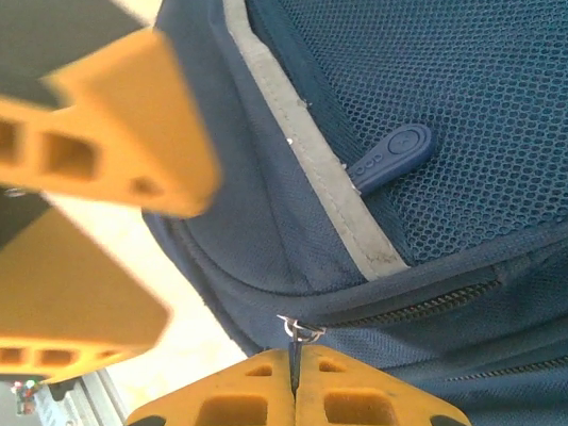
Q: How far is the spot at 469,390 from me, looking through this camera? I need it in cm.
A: Depth: 12.8cm.
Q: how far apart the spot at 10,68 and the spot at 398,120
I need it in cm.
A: 9.1cm
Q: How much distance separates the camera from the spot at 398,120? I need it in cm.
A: 11.7cm from the camera.
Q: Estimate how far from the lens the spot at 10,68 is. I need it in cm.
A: Looks like 6.6cm.
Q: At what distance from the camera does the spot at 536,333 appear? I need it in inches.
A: The depth is 4.0in.
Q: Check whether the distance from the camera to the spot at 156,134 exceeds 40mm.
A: Yes
